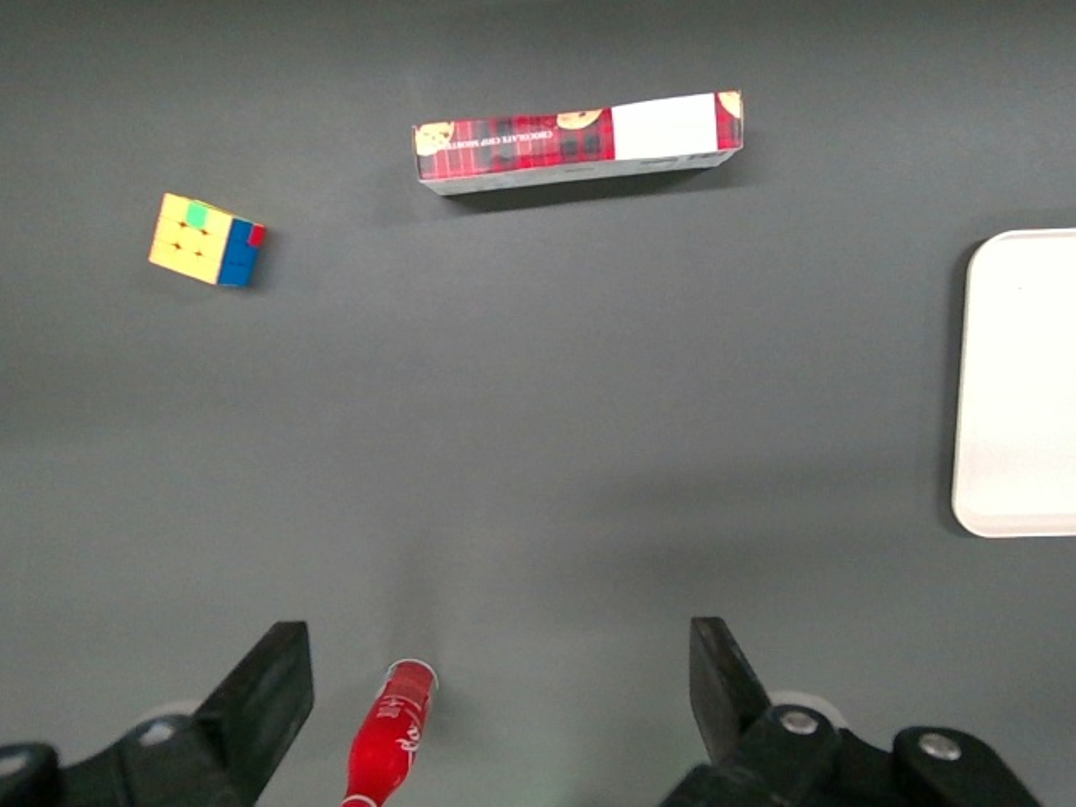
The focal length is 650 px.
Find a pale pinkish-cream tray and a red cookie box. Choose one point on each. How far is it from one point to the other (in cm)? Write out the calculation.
Pale pinkish-cream tray: at (1026, 387), depth ≈ 56.2 cm
Red cookie box: at (580, 142), depth ≈ 46.1 cm
Offset across the image ≈ 42.8 cm
Depth offset = 56.2 - 46.1 = 10.1 cm
Distance = sqrt(offset across the image^2 + depth offset^2) = sqrt(42.8^2 + 10.1^2) = 44.0 cm
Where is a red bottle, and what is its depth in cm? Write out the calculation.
Location: (390, 740)
Opposite edges: (360, 727), (418, 745)
Size in pixels = sqrt((418 - 360)^2 + (745 - 727)^2) = 61 px
Real size ≈ 4.7 cm
Distance = focal length * real size / size in pixels = 650 * 4.7 / 61 = 50.1 cm
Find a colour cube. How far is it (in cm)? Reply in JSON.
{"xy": [207, 241], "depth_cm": 51.7}
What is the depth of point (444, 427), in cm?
58.6
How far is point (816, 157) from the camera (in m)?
0.538
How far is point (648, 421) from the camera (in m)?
0.580
